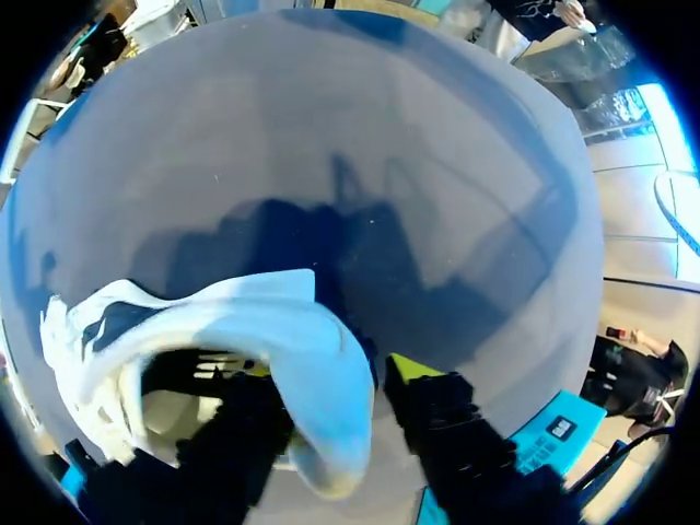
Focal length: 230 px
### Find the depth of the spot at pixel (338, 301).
163 millimeters.

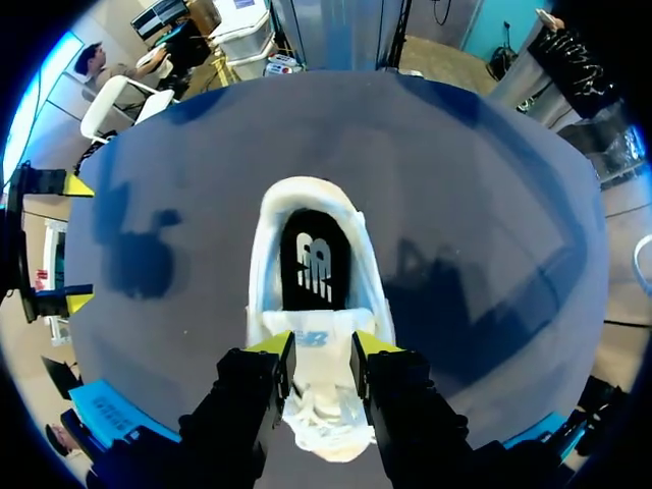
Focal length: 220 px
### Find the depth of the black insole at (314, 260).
173 millimeters.

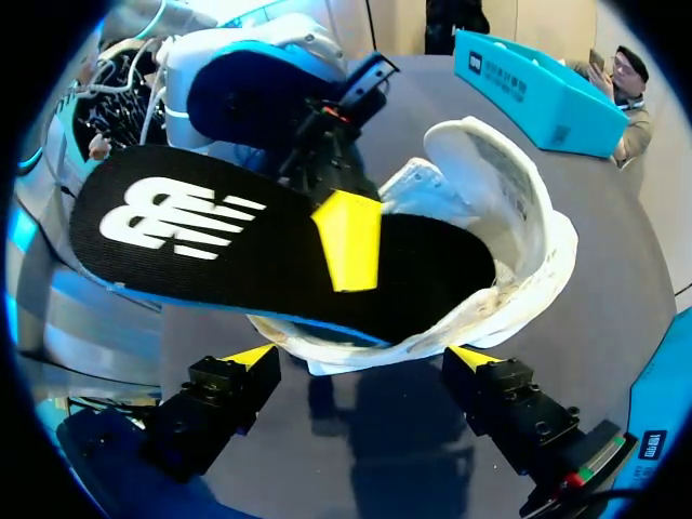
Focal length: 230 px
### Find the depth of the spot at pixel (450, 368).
110 millimeters.

